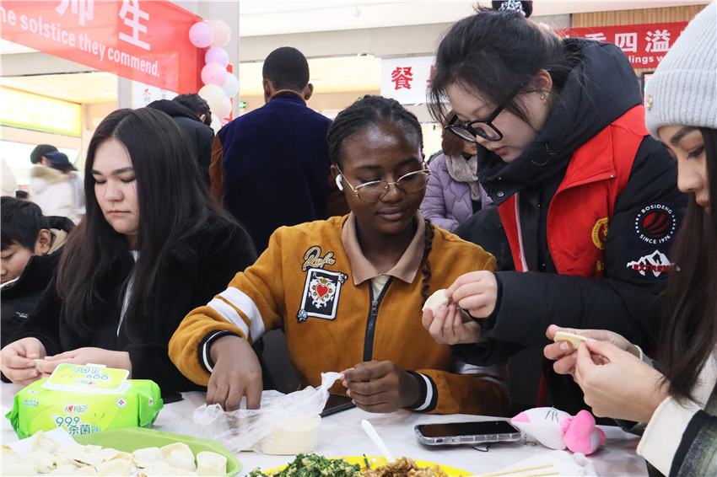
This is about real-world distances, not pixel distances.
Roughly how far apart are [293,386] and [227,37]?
3.28 m

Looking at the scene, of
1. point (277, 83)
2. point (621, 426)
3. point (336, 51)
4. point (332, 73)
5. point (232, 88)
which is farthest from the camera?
point (332, 73)

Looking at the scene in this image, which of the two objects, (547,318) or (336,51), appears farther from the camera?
(336,51)

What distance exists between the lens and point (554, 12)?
6.86m

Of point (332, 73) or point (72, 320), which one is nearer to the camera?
point (72, 320)

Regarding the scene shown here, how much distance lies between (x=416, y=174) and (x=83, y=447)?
0.92 meters

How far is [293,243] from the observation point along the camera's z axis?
5.33 ft

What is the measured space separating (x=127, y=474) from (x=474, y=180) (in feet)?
7.22

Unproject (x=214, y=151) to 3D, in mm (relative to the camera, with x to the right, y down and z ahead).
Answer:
(-652, -396, 2842)

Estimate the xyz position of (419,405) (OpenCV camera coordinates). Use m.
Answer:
(0.13, 0.34, 1.28)

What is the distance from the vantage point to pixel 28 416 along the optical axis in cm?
113

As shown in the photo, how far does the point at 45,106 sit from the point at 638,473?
10641mm

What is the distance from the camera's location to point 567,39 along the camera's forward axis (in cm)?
142

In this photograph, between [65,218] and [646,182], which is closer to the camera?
[646,182]

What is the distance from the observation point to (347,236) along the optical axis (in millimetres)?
1623

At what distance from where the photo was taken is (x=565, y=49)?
1392 millimetres

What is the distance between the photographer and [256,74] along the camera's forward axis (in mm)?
9320

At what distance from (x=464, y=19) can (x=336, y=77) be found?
8.36 meters

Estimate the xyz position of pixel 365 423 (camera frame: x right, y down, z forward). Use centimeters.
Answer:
(1, 31, 105)

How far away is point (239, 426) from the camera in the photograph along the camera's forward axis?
1.11 m

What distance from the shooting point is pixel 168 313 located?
1673 millimetres

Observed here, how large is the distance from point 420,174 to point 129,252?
0.89m

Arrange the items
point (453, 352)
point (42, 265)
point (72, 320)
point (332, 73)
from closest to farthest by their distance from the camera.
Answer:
1. point (453, 352)
2. point (72, 320)
3. point (42, 265)
4. point (332, 73)
